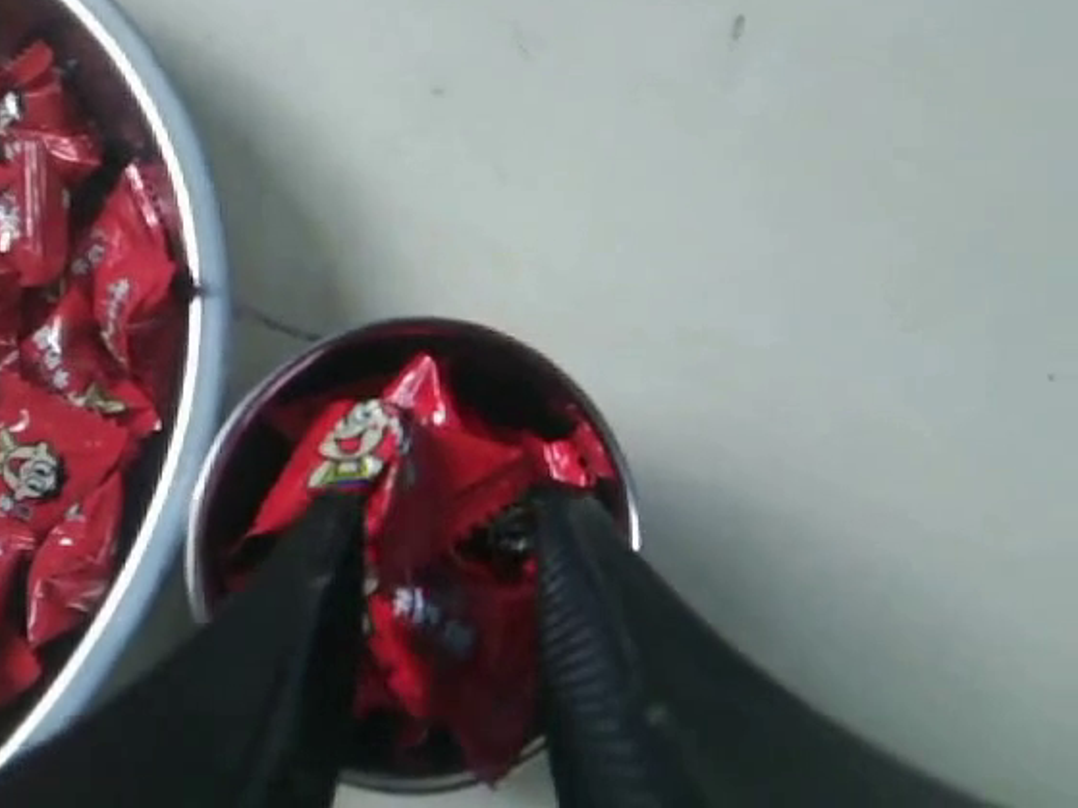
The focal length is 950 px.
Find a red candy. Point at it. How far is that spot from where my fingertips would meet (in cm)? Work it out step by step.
Where the fingertips would meet: at (453, 557), depth ≈ 12.0 cm
Red candy: at (47, 452), depth ≈ 19.4 cm
Forward = object depth - fingertip depth = 19.4 - 12.0 = 7.4 cm
Right of the fingertips ≈ -8.3 cm
Down from the fingertips ≈ -0.2 cm
Total distance = sqrt(forward^2 + right^2 + down^2) = sqrt(7.4^2 + (-8.3)^2 + (-0.2)^2) = 11.1 cm
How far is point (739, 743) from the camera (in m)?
0.066
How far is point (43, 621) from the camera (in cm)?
18.0
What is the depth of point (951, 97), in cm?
25.5
